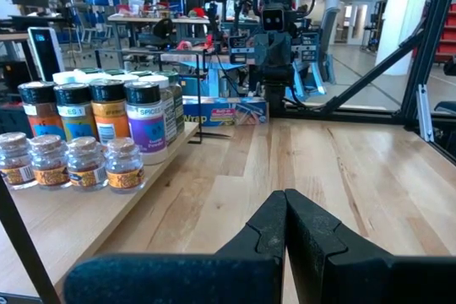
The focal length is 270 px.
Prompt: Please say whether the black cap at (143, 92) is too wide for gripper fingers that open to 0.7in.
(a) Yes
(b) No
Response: a

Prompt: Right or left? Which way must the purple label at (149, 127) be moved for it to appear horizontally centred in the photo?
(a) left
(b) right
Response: b

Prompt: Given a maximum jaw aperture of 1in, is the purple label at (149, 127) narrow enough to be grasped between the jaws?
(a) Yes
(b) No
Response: b

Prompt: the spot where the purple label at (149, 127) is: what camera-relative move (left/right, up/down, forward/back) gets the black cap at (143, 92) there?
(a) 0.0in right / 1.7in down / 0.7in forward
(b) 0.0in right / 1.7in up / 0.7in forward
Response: a

